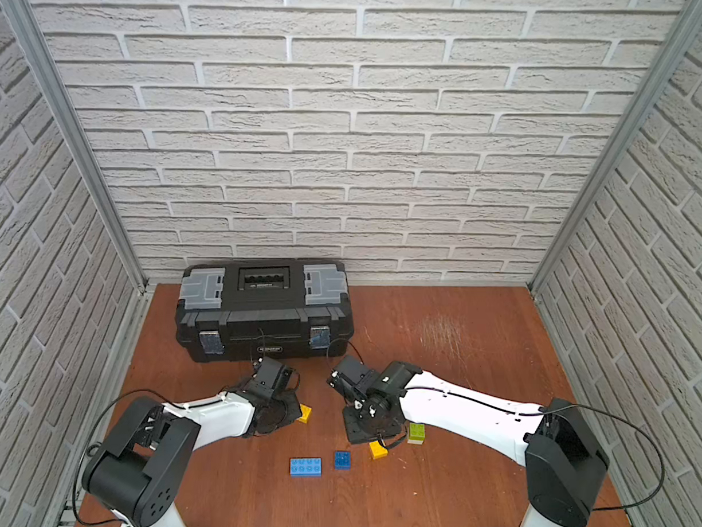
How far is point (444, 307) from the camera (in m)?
1.18
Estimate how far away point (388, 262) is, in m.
1.22
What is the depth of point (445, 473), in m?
0.88
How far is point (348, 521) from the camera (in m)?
0.82
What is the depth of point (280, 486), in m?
0.87
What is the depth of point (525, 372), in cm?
104.2
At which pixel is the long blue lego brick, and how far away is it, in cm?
(300, 467), 87.2 cm
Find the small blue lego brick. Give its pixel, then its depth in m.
(342, 460), 0.877 m
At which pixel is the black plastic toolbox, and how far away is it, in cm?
(226, 310), 92.4 cm
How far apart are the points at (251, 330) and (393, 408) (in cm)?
44.1
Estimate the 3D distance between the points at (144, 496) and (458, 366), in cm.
81.2
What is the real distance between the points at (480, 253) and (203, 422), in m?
0.96
